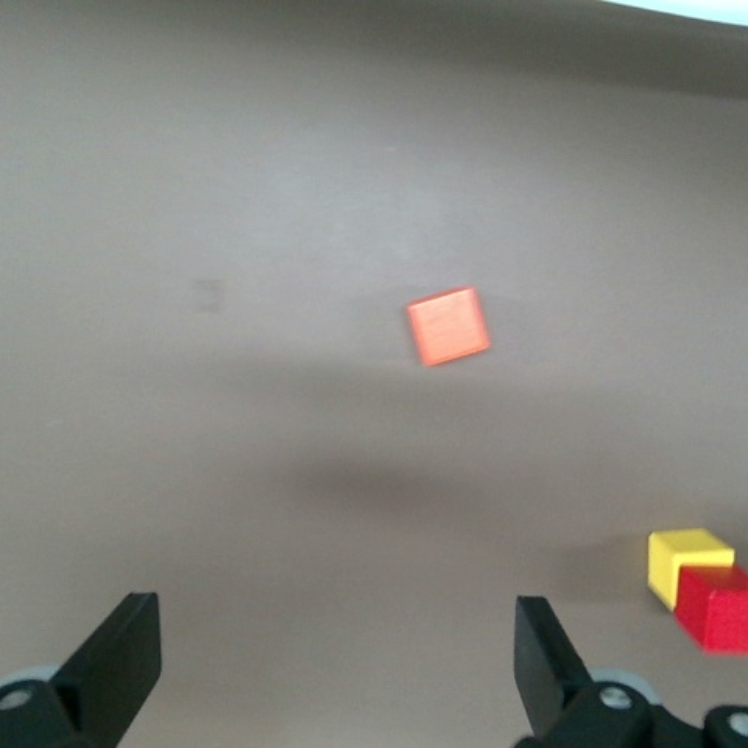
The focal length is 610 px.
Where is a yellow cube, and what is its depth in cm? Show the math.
Pixel: (675, 549)
Opposite edges: (649, 581), (711, 534)
Size in pixels = √((711 − 649)² + (581 − 534)²) = 78 px
Real size ≈ 6.6 cm
Depth = focal length × real size / size in pixels = 610 × 6.6 / 78 = 51.6 cm
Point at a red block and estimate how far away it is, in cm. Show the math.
Pixel: (723, 608)
Opposite edges: (725, 568), (725, 653)
Size in pixels = 653 − 568 = 85 px
Real size ≈ 6.3 cm
Depth = focal length × real size / size in pixels = 610 × 6.3 / 85 = 45.2 cm
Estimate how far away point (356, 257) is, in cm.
49.1
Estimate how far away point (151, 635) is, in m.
0.14
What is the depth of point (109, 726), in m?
0.12
